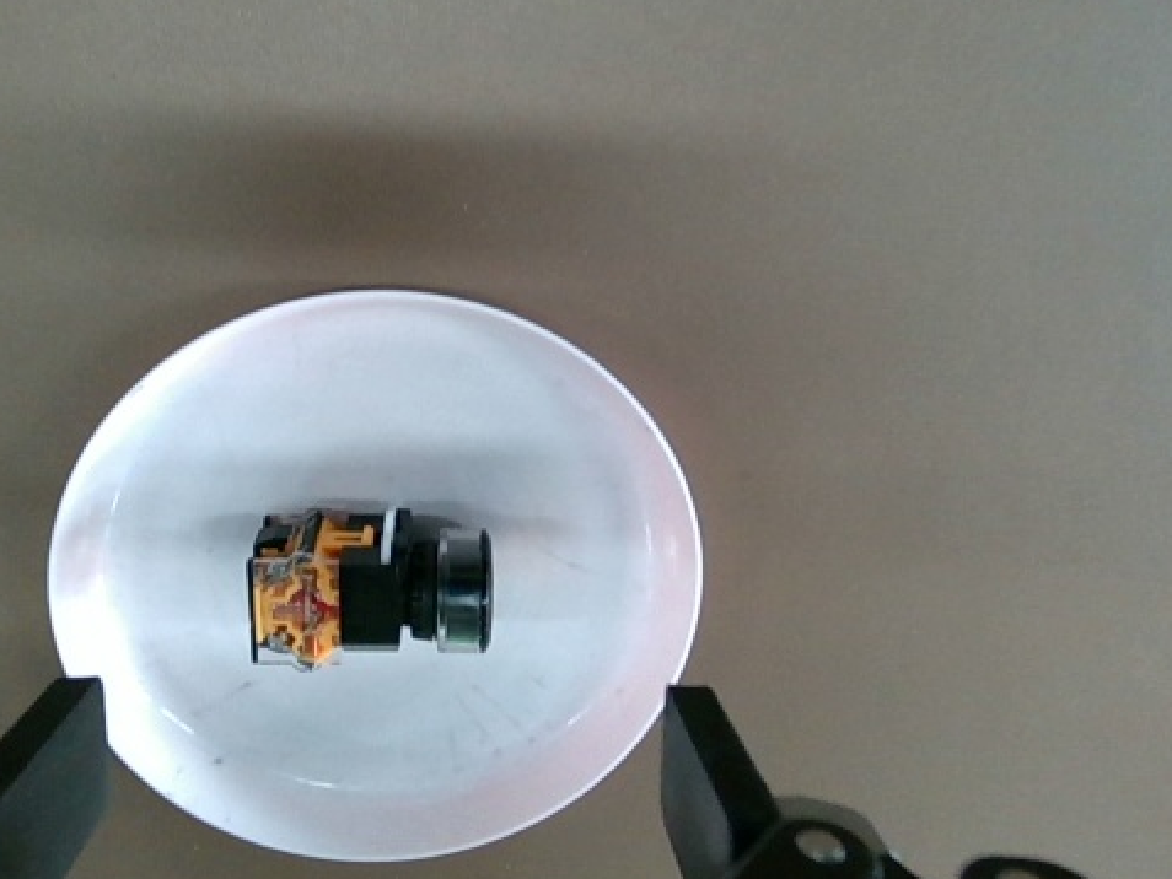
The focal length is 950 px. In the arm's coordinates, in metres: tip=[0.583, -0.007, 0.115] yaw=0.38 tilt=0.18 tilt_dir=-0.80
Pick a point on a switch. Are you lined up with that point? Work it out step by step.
Switch: pixel (362, 585)
Going straight down, the gripper lands at: (386, 458)
Offset right in the image ≈ -0.007 m
Offset up in the image ≈ -0.024 m
Image right, in the arm's axes = (cos(yaw), sin(yaw)) = (cos(0.38), sin(0.38)) = (0.929, 0.371)
Image up, in the arm's axes = (-sin(yaw), cos(yaw)) = (-0.371, 0.929)
Move = offset right · image right + offset up · image up = -0.007 · (0.929, 0.371) + (-0.024) · (-0.371, 0.929) = (0.002, -0.025) m
Target = tip + move = (0.583, -0.007) + (0.002, -0.025) = (0.585, -0.032) m
Length of the move = √(0.002² + (-0.025)²) = 0.025 m
Lined up (within 0.02 m)? 0.025 ≥ 0.02, so no
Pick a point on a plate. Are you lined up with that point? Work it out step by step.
Plate: pixel (598, 484)
Going straight down, the gripper lands at: (386, 458)
Offset right in the image ≈ 0.062 m
Offset up in the image ≈ -0.010 m
Image right, in the arm's axes = (cos(yaw), sin(yaw)) = (cos(0.38), sin(0.38)) = (0.929, 0.371)
Image up, in the arm's axes = (-sin(yaw), cos(yaw)) = (-0.371, 0.929)
Move = offset right · image right + offset up · image up = 0.062 · (0.929, 0.371) + (-0.010) · (-0.371, 0.929) = (0.061, 0.014) m
Target = tip + move = (0.583, -0.007) + (0.061, 0.014) = (0.644, 0.007) m
Length of the move = √(0.061² + 0.014²) = 0.063 m
Lined up (within 0.02 m)? 0.063 ≥ 0.02, so no
